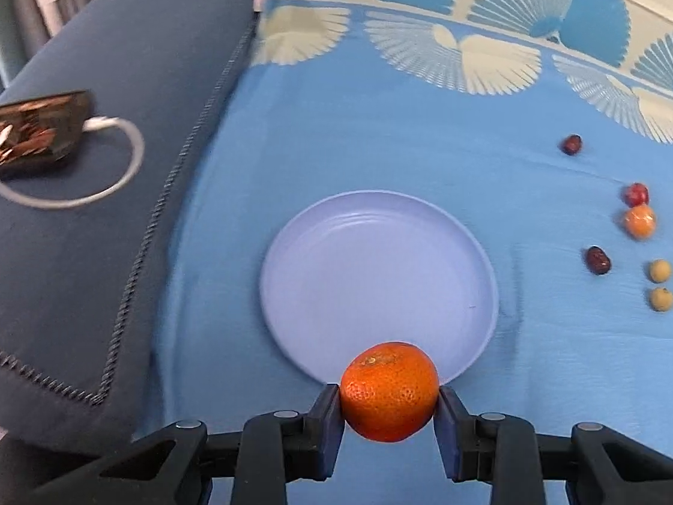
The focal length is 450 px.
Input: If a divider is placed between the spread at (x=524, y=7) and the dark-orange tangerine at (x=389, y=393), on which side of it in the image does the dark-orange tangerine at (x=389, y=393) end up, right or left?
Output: left
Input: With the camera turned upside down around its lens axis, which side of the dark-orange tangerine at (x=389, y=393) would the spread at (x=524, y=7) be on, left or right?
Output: left
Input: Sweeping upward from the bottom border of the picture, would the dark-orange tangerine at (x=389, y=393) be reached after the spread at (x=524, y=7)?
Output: no
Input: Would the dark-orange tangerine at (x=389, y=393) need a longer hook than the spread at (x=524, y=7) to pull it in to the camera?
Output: no
